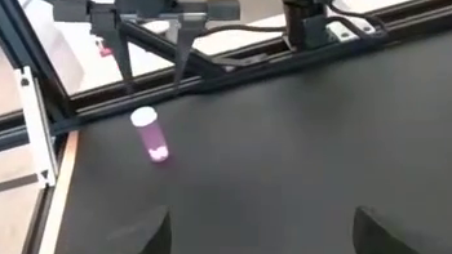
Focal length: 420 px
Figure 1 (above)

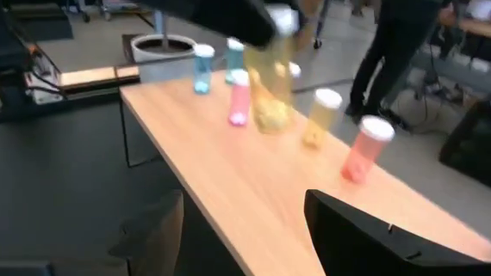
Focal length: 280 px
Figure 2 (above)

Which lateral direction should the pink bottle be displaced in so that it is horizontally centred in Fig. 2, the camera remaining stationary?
left

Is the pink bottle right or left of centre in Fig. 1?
left

